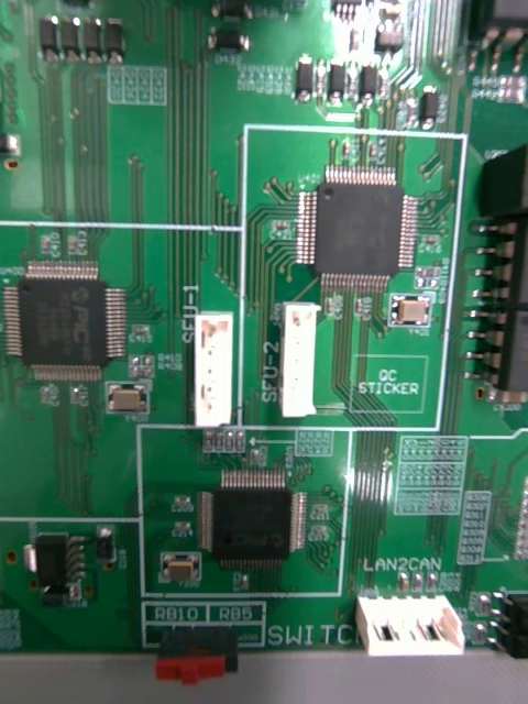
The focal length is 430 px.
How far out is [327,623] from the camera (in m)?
0.06

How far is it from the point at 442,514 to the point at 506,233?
3.5cm

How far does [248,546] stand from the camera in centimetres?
5.5

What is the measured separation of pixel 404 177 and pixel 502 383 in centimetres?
2.6

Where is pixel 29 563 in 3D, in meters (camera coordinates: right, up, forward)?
(-0.029, -0.027, 0.054)

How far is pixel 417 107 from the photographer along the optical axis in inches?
1.82

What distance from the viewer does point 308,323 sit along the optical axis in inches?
1.94

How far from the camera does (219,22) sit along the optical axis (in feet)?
0.14

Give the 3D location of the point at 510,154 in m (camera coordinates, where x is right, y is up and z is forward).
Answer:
(0.026, 0.020, 0.043)

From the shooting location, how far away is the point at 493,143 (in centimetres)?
4.7

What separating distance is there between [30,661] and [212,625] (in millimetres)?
25

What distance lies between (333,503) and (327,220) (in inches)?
1.35

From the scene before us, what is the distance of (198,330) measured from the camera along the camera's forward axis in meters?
0.05

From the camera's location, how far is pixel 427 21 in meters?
0.04

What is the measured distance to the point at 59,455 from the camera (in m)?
0.05

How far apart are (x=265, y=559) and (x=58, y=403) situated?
3.2cm

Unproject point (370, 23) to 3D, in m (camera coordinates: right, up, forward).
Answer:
(0.012, 0.034, 0.045)

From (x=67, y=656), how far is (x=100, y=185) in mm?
60
